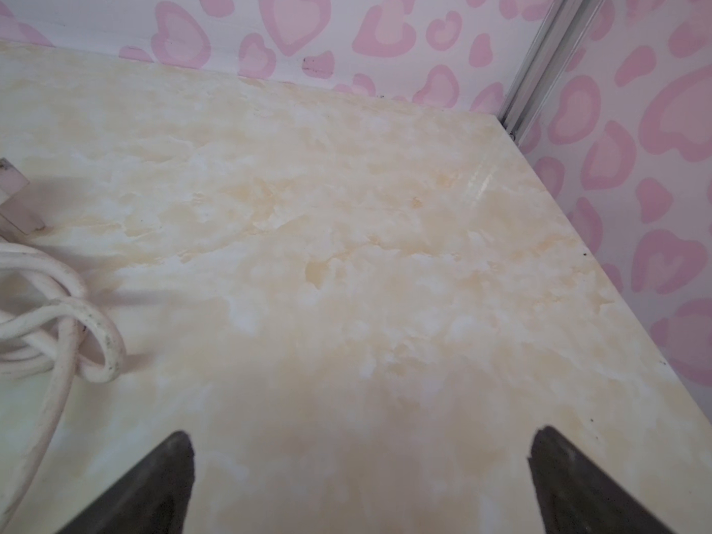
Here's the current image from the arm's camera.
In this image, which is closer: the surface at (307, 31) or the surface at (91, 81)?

the surface at (91, 81)

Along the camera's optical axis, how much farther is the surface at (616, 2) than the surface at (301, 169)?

around 5 centimetres

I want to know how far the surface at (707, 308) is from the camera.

around 26 centimetres

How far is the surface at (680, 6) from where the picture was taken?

around 28 centimetres

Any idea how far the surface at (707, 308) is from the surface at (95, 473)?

around 40 centimetres

